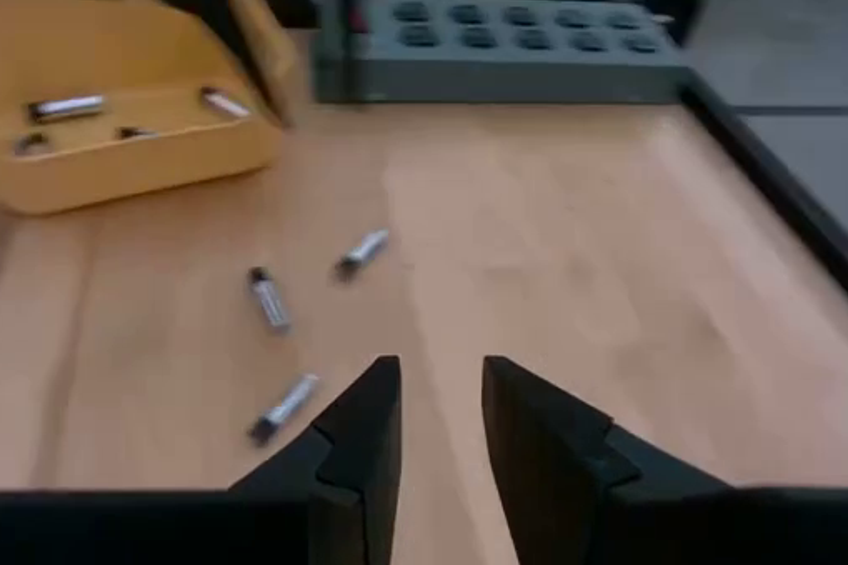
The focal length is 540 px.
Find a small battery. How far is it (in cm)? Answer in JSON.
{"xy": [272, 420], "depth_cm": 26.4}
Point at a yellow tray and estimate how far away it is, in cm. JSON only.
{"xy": [9, 49], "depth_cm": 35.6}
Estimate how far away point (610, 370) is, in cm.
31.4
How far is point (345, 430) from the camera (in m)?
0.07
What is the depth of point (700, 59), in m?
2.38
